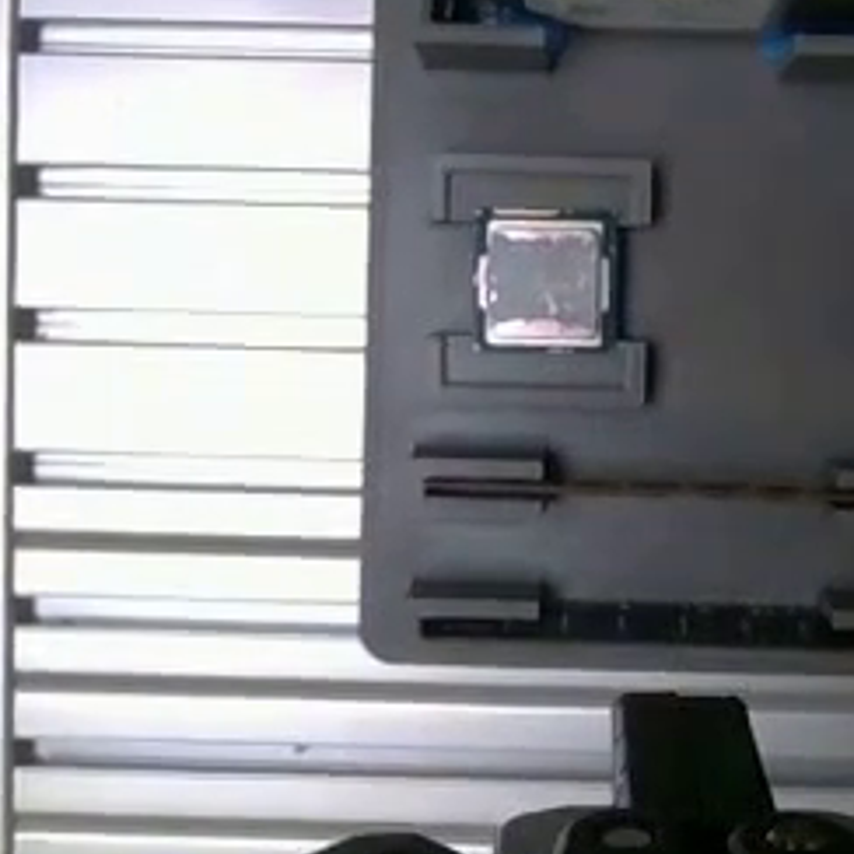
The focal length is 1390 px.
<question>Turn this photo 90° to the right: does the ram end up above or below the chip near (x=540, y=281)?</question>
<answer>below</answer>
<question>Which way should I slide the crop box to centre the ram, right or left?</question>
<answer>right</answer>
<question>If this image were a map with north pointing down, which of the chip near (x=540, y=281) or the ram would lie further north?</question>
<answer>the ram</answer>
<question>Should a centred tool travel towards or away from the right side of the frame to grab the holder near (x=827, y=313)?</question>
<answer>towards</answer>
